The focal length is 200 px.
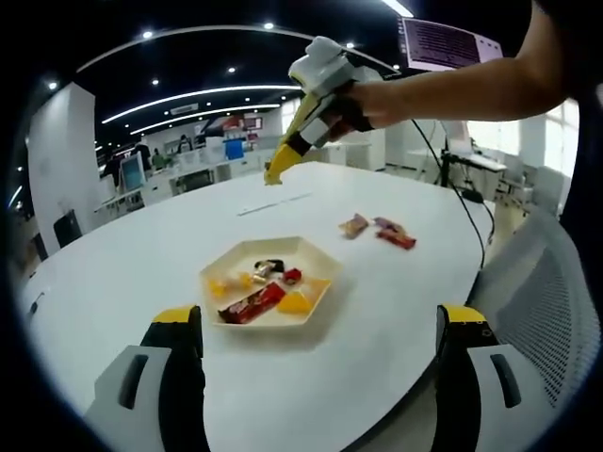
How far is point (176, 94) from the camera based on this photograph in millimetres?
3245

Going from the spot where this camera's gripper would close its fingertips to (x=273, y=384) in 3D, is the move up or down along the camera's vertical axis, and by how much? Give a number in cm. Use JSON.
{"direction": "down", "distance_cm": 11.6}

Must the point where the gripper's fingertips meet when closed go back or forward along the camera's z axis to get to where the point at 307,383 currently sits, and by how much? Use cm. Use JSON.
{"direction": "forward", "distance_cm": 3.2}

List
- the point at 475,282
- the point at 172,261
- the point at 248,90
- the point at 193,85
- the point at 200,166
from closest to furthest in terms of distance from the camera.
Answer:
the point at 475,282 < the point at 172,261 < the point at 200,166 < the point at 193,85 < the point at 248,90

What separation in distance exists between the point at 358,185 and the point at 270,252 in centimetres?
55.4

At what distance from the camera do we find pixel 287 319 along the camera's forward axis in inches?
9.12

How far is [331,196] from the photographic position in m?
0.679

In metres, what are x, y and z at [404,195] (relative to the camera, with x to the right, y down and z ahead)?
(0.325, -0.105, 0.660)

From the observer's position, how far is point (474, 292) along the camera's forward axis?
23.3 centimetres

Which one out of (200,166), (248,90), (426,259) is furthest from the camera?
(248,90)

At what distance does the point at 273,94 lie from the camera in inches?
215.61

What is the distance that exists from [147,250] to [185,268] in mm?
212

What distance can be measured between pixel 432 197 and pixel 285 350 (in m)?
0.689

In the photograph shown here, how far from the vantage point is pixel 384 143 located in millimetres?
4498

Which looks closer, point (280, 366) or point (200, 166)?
point (280, 366)

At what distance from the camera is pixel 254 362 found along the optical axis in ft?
0.589

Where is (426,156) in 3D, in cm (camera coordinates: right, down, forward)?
(135.4, -82.1, 203.5)

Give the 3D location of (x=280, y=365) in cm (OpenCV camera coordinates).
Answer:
(-3.7, 15.6, 17.7)

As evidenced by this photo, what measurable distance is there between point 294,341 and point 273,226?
0.325 meters

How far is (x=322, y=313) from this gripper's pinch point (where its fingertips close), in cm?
14.1

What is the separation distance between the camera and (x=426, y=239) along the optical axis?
1.281 feet

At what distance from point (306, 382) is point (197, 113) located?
7136 mm

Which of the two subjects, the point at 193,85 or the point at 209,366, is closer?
the point at 209,366

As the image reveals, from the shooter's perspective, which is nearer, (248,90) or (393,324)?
(393,324)

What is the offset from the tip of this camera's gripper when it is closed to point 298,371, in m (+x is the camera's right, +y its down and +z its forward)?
(-0.015, 0.107, 0.046)

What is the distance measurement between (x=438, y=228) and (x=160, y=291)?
62.6cm

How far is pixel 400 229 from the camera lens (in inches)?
16.32
